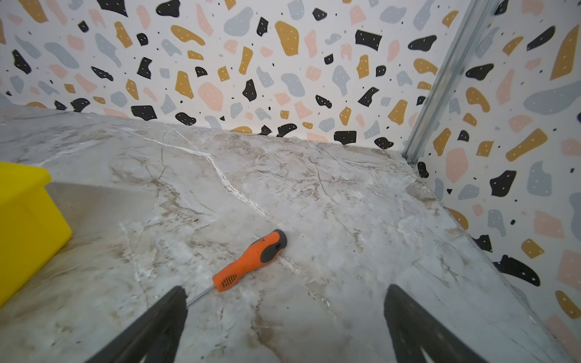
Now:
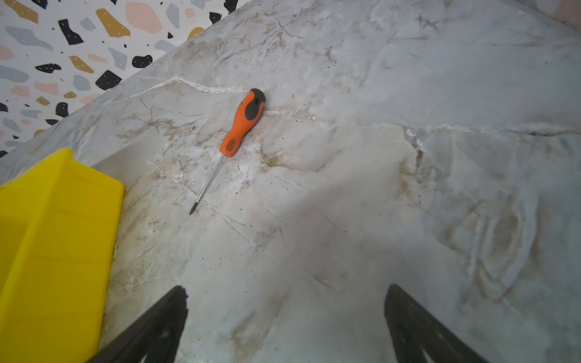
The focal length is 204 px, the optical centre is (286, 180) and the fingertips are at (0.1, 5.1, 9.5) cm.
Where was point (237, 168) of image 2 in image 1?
[220, 315]
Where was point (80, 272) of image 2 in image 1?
out of view
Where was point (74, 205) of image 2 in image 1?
out of view
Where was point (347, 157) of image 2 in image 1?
out of view
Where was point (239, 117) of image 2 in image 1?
[253, 253]
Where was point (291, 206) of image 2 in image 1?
out of view
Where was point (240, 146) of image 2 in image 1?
[236, 284]
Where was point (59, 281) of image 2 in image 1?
out of view
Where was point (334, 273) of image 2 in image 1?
out of view
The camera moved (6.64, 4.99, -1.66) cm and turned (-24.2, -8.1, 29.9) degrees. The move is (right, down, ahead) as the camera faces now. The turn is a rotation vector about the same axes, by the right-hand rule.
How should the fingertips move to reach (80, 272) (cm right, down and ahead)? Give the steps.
In image 1: out of view, so can't triangulate
Estimated depth ≈ 20.2 cm
Right of the camera ≈ -20.5 cm
Down from the camera ≈ 8.5 cm
From the fingertips = (right, down, depth) − fingertips = (-20.5, 8.5, 20.2) − (0.1, 5.1, 9.5) = (-20.6, 3.4, 10.7) cm
Between the fingers? no
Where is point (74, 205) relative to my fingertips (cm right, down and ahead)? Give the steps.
In image 1: out of view, so can't triangulate
Estimated depth ≈ 21.9 cm
Right of the camera ≈ -22.9 cm
Down from the camera ≈ 2.5 cm
From the fingertips = (right, down, depth) − fingertips = (-22.9, 2.5, 21.9) − (0.1, 5.1, 9.5) = (-23.0, -2.6, 12.4) cm
Between the fingers? no
